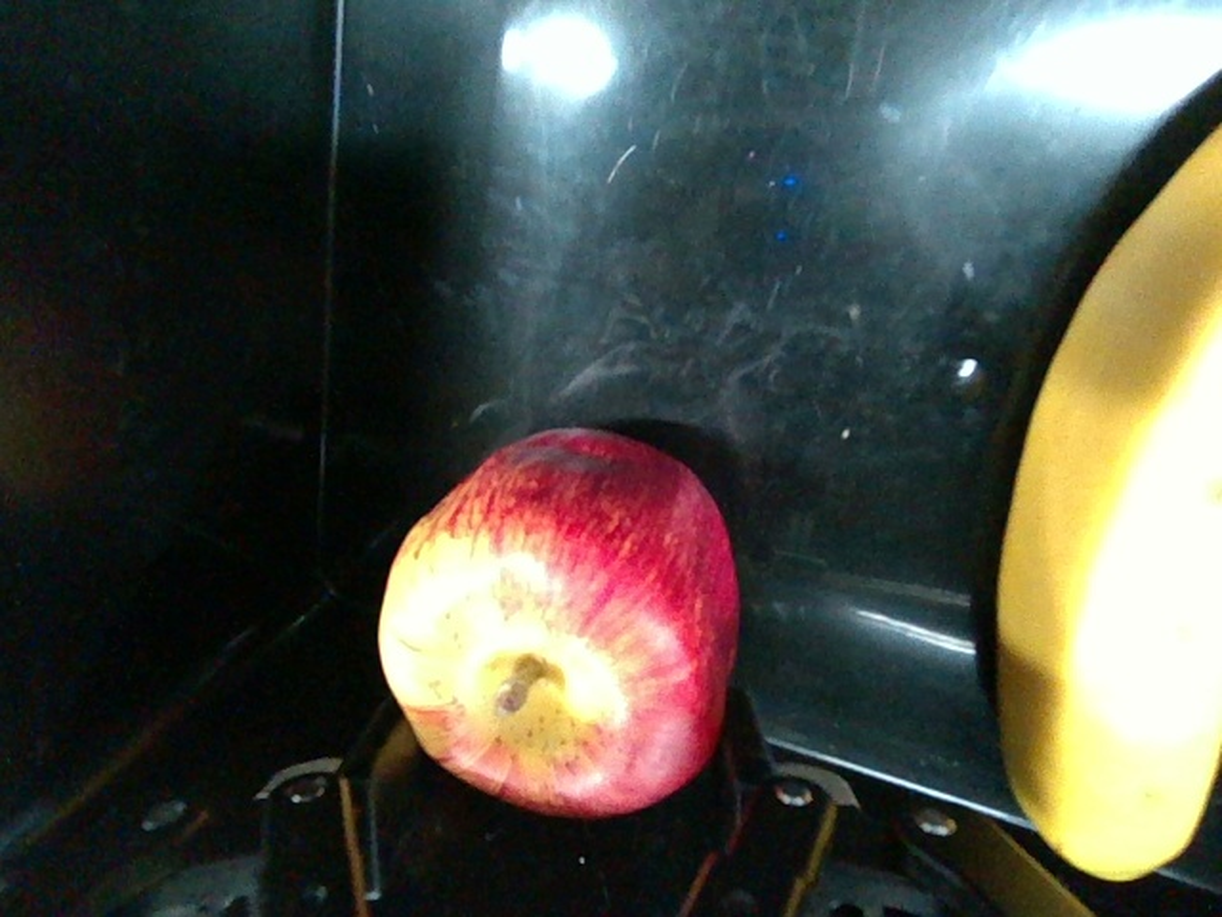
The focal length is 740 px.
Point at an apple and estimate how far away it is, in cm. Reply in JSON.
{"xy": [558, 629], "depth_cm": 12.2}
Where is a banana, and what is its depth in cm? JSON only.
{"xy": [1110, 583], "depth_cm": 12.5}
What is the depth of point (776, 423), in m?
0.17
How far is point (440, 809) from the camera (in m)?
0.17
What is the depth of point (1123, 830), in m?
0.15
